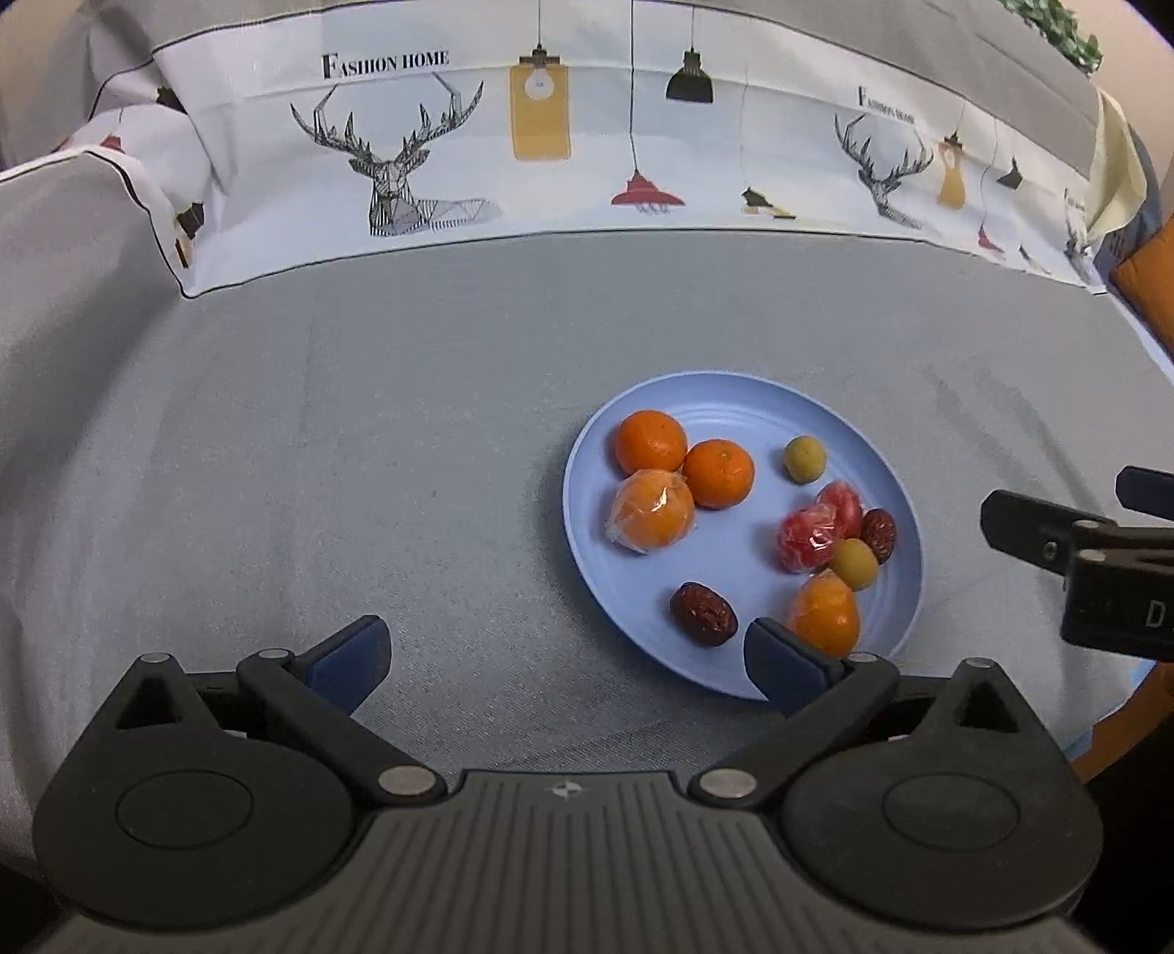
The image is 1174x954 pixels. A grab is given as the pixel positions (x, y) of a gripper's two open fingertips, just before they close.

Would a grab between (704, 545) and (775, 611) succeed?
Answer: No

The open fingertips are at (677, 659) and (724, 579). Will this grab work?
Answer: No

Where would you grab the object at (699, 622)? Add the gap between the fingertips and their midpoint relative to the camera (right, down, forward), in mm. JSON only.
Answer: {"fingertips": [[664, 583], [740, 652]], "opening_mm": 49, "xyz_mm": [60, 59, 242]}

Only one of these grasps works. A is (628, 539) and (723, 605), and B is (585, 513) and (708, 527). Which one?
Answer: B

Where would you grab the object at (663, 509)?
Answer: [[591, 504], [706, 546]]

